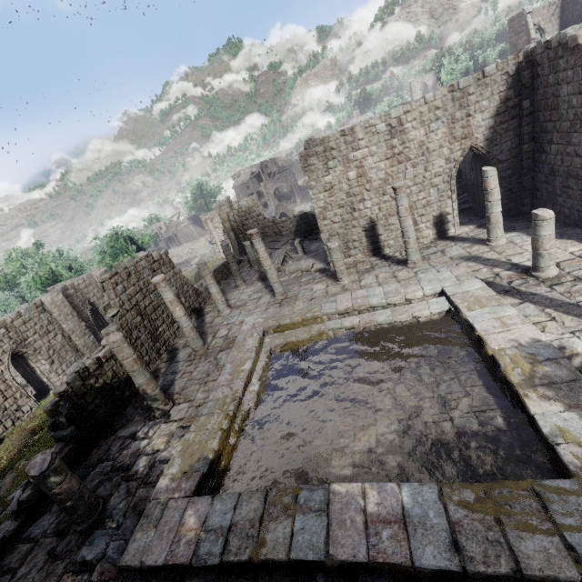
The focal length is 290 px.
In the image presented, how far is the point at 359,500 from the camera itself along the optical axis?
5379 mm

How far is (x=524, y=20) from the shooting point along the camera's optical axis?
26547 mm

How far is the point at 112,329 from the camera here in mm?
12391

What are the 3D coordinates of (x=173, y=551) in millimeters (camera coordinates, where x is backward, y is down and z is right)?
(-5863, 5249, -2373)

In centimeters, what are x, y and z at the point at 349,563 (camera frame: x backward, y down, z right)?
(-468, 438, 94)

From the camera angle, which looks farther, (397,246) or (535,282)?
(397,246)

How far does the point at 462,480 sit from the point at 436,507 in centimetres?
118

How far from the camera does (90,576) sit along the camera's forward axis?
6359 mm

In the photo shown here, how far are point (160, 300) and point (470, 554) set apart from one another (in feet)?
50.1

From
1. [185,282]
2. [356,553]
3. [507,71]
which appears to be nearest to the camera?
[356,553]

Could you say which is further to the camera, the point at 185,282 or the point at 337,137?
the point at 185,282

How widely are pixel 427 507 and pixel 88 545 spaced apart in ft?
26.0

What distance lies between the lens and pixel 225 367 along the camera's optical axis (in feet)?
37.2

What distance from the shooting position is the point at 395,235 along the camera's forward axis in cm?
1625

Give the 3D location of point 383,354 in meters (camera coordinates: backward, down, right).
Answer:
(-9.63, 2.09, 3.06)

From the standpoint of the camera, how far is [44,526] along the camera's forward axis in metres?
8.00

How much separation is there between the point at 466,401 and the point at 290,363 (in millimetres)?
5816

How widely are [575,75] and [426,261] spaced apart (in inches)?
313

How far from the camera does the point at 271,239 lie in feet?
88.4

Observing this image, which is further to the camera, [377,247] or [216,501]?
[377,247]

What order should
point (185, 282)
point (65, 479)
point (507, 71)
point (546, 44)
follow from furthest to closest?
point (185, 282) → point (507, 71) → point (546, 44) → point (65, 479)

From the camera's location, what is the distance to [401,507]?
505cm

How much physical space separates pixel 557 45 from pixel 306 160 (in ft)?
32.9
